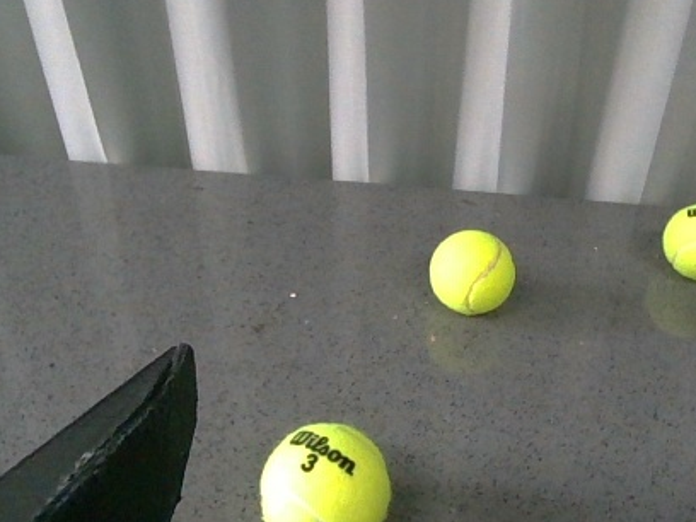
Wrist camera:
side offset the ball @ (326, 490) (inches; positive means right):
-2
the ball @ (326, 490) depth from viewpoint (inches):
13
